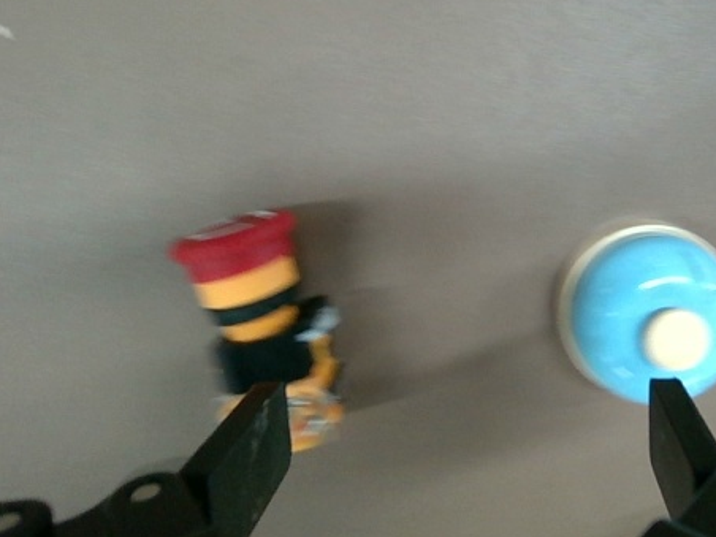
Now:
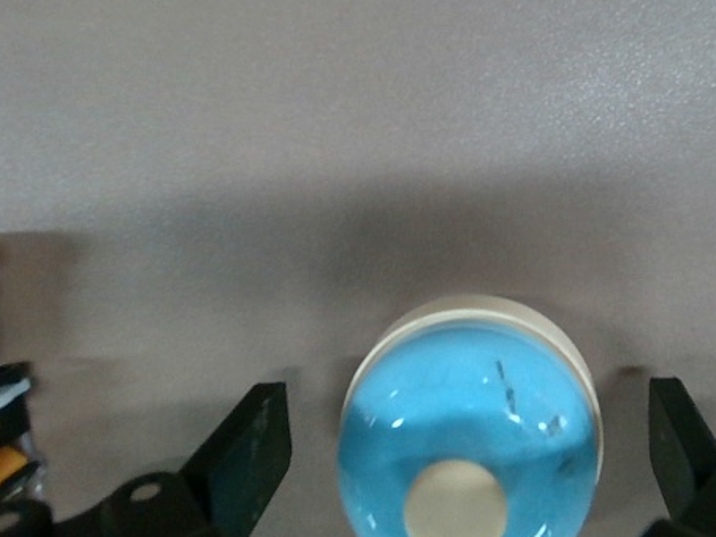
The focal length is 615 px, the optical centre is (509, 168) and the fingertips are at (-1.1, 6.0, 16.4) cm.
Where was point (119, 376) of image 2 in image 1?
[391, 299]
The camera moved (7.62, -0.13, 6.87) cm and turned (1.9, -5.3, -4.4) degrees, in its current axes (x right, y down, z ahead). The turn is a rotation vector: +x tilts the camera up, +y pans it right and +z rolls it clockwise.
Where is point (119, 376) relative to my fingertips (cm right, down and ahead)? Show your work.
In image 1: (391, 299)
Lens distortion: small
Without the rotation = (391, 299) rotated by (-1.9, 5.3, 4.4) degrees = (438, 311)
Shift in x = 438 - 119 = 319 px
Pixels from centre = 438 - 509 = -71 px
Depth = (focal length * move right - pixels from centre * move ahead) / shift = (615 * 7.62 - (-71) * 6.87) / 319 = (4686.3 - (-487.77)) / 319 = 5174.07 / 319 = 16.2 cm
Right of the camera = (x - centre x) * depth / focal length = (119 - 509) * 16.2 / 615 = -10.3 cm
Down from the camera = (y - centre y) * depth / focal length = (376 - 168) * 16.2 / 615 = 5.5 cm
Offset = (right, down, depth) - fingertips = (-10.3, 5.5, 16.2) - (-1.1, 6.0, 16.4) = (-9.2, -0.5, -0.2) cm
Between the fingers? no
